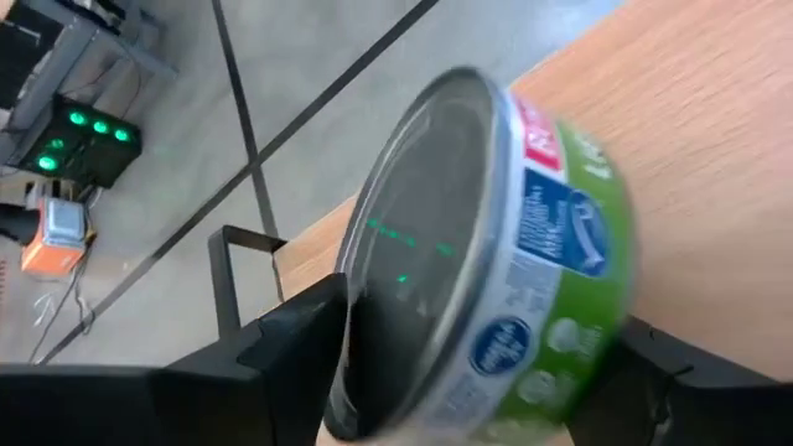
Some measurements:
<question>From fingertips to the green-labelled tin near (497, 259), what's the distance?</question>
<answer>47 mm</answer>
